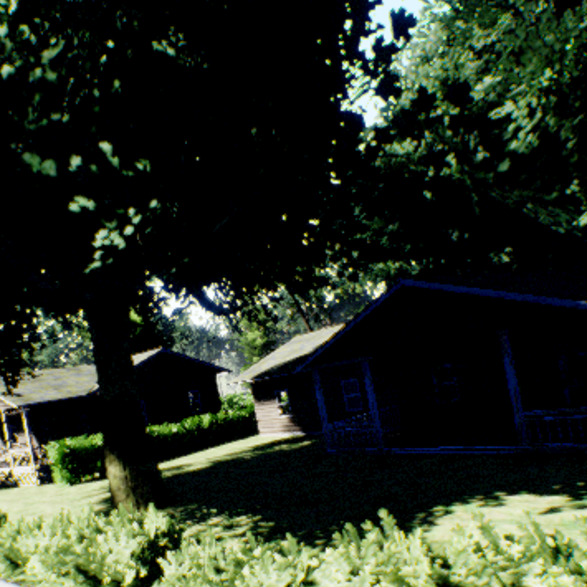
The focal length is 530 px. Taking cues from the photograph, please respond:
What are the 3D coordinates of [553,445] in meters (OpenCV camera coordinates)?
(7.08, 4.39, 15.37)

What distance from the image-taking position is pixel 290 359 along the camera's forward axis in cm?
3031

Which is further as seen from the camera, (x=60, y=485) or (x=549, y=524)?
(x=60, y=485)

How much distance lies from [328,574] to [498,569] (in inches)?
71.0

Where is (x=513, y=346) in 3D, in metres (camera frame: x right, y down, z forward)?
(8.04, 2.25, 21.20)

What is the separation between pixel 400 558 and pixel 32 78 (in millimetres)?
9662

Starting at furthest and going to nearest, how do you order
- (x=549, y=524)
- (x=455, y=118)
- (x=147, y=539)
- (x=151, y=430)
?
(x=151, y=430) > (x=455, y=118) > (x=549, y=524) > (x=147, y=539)

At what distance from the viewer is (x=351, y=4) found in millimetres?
10384

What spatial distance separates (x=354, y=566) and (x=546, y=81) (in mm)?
26844

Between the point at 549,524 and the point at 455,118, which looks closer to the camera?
the point at 549,524

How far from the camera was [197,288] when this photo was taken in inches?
540

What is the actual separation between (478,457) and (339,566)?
1160 centimetres

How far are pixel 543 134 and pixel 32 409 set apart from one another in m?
35.3

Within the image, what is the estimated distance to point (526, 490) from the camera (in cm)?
1200

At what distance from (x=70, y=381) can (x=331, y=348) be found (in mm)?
18716

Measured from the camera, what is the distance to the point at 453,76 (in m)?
33.6

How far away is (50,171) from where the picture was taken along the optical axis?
11801 millimetres

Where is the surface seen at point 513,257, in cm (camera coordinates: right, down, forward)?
(2182, -284, 5949)

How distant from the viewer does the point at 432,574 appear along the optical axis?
18.3 feet

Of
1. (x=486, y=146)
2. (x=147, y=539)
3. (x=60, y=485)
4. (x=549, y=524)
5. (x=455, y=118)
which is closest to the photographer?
(x=147, y=539)

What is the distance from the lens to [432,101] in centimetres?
1082

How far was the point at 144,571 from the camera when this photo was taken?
25.2 feet

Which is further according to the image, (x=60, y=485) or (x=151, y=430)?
(x=151, y=430)
